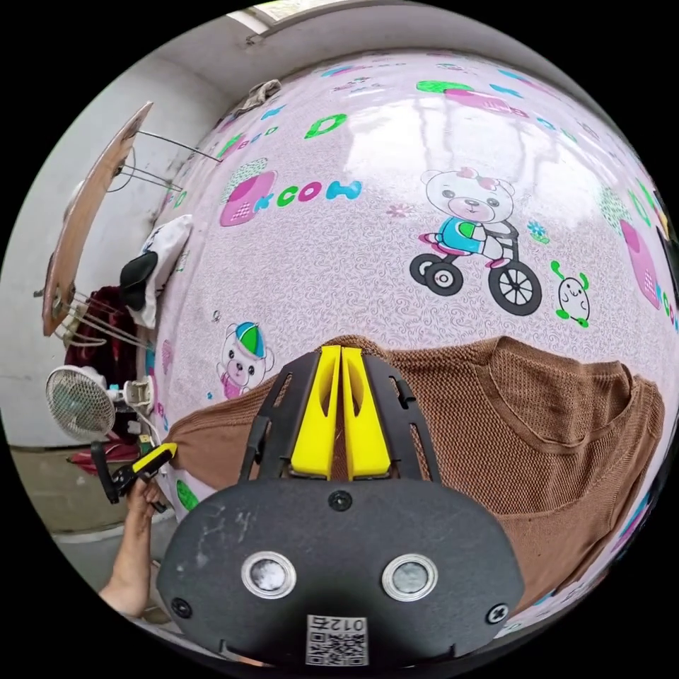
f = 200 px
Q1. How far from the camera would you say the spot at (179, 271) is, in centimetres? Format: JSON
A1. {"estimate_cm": 38.1}

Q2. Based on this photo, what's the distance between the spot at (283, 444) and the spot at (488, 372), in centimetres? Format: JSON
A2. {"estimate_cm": 17.4}

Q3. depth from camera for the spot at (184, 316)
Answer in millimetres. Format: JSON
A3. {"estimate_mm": 344}

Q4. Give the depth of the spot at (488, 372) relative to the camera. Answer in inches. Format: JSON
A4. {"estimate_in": 5.8}

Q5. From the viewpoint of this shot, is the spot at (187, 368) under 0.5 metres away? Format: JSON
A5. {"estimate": true}

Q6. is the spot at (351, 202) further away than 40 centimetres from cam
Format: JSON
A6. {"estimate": false}

